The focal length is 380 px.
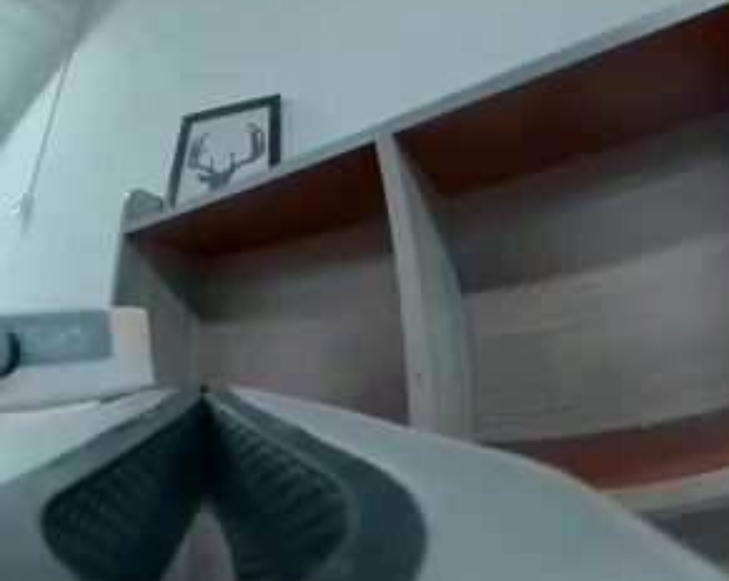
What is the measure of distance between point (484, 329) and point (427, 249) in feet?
0.346

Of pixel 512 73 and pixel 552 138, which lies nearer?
pixel 512 73

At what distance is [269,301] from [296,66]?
1.097 ft

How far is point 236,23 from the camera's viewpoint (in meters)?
0.559

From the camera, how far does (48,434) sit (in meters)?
0.066

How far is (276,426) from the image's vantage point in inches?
3.68

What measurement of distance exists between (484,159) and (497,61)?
157mm

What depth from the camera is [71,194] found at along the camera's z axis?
2.519 ft

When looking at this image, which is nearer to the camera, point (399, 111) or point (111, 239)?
point (399, 111)

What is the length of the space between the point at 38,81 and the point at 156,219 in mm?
2050

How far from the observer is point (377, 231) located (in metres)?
0.385

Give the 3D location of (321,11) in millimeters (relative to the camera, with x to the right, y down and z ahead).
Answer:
(-32, -405, 474)

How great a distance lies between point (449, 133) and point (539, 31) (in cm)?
22.1

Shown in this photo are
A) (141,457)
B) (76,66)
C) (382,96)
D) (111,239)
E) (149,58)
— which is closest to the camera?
(141,457)

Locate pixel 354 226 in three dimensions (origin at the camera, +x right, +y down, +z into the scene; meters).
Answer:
(-0.009, -0.064, 0.393)

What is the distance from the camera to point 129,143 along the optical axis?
0.659 metres

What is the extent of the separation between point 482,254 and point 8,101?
3.107m

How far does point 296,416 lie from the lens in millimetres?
100

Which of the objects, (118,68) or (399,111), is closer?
(399,111)

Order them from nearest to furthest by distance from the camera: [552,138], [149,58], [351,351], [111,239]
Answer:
1. [552,138]
2. [351,351]
3. [111,239]
4. [149,58]

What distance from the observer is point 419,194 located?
269 mm

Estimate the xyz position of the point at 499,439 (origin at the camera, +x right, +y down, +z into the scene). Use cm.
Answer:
(10.7, 11.4, 31.0)

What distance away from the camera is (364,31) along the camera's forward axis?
43.7cm
